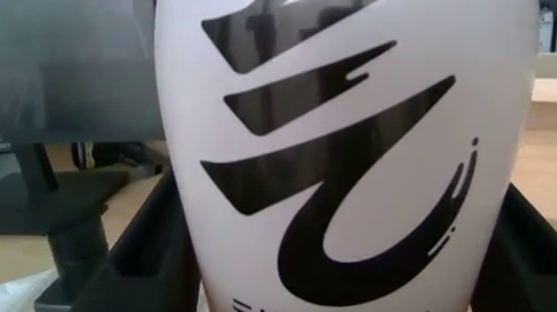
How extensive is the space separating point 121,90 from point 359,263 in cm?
43.1

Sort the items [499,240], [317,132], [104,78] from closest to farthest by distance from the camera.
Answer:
[317,132] < [499,240] < [104,78]

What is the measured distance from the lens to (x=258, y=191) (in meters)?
0.07

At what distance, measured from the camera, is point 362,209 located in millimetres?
68

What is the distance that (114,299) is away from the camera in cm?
7.6

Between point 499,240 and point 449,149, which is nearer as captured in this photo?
point 449,149

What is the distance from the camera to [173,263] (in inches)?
3.35

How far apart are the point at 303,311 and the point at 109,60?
43.1 cm

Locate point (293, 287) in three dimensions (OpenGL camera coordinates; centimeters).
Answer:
(0.3, -2.3, -7.6)

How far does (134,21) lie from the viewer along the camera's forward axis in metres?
0.43

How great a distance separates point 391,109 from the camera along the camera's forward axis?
6.2 cm

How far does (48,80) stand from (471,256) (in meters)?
0.49

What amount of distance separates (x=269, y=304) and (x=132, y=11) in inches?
16.31

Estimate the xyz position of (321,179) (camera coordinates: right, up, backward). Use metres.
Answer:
(0.007, -0.004, -0.066)

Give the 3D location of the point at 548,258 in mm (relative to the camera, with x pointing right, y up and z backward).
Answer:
(53, -20, -84)

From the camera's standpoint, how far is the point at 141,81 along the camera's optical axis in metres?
0.45

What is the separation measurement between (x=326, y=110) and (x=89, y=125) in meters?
0.46

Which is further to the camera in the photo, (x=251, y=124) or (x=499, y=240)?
(x=499, y=240)

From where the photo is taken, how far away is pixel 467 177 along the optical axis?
0.07m

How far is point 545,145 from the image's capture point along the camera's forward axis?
0.41m

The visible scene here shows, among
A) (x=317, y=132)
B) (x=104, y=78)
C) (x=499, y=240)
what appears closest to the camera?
(x=317, y=132)

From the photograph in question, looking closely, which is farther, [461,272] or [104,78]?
[104,78]

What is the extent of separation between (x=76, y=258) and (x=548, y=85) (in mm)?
389
